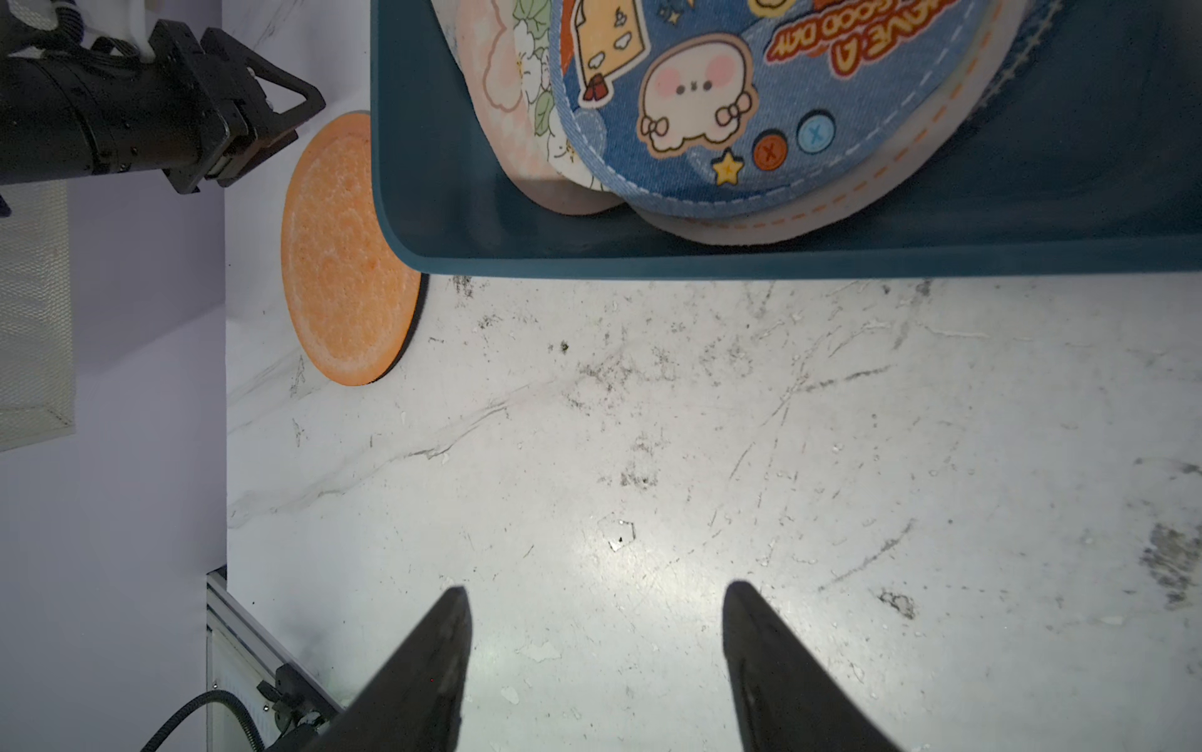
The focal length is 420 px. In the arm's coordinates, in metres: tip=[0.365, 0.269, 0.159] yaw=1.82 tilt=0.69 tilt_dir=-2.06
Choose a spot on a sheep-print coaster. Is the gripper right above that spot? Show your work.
Sheep-print coaster: at (724, 105)
Spot straight below the gripper: (740, 474)
Error right in the image ≈ 0.001 m
Error up in the image ≈ 0.153 m
Image right, in the arm's axes = (cos(yaw), sin(yaw)) = (cos(1.82), sin(1.82)) = (-0.247, 0.969)
Image up, in the arm's axes = (-sin(yaw), cos(yaw)) = (-0.969, -0.247)
Move = error right × image right + error up × image up = 0.001 × (-0.247, 0.969) + 0.153 × (-0.969, -0.247) = (-0.149, -0.037) m
Goal = tip + move = (0.365, 0.269) + (-0.149, -0.037) = (0.216, 0.232) m
Length of the move = √((-0.149)² + (-0.037)²) = 0.154 m
Lined up (within 0.02 m)? 0.154 ≥ 0.02, so no
